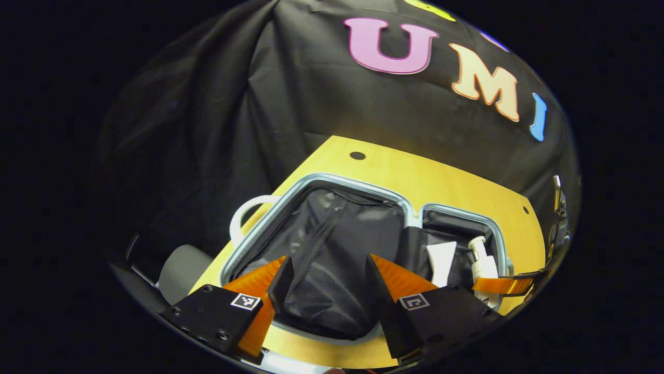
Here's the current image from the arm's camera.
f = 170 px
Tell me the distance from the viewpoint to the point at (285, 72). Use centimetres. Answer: approx. 50.6 centimeters
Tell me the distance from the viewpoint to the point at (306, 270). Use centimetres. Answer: approx. 20.0 centimeters
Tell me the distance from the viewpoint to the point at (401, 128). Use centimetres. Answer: approx. 55.0 centimeters
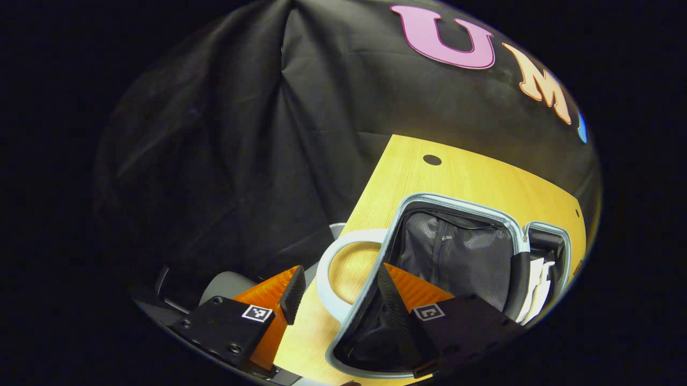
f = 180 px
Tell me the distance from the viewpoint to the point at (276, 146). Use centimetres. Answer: approx. 58.7 centimeters
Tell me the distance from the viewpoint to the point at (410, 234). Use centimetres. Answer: approx. 23.2 centimeters
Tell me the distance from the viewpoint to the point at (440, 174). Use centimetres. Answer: approx. 39.0 centimeters
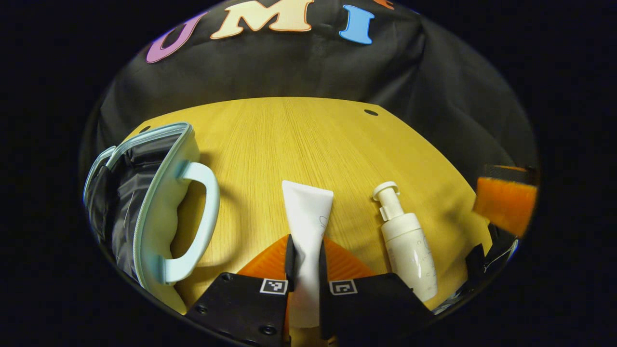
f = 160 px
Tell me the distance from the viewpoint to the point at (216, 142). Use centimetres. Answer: approx. 26.4 centimeters
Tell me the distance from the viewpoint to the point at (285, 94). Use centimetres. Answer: approx. 51.6 centimeters
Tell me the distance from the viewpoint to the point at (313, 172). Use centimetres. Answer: approx. 22.8 centimeters
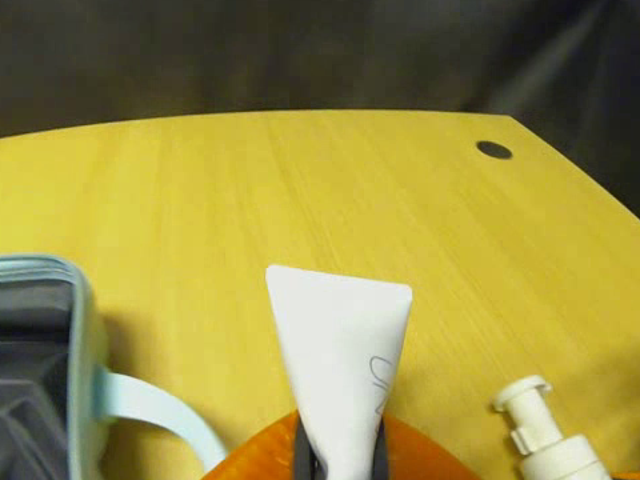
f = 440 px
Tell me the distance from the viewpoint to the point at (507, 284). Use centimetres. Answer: approx. 33.9 centimeters
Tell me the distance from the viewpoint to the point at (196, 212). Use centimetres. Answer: approx. 38.8 centimeters
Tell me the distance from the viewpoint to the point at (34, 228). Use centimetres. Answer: approx. 34.8 centimeters
